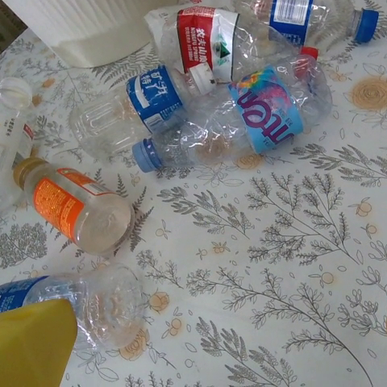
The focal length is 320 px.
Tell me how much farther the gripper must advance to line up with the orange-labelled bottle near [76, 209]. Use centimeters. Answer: 16.6
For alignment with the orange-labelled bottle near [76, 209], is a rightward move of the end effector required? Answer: no
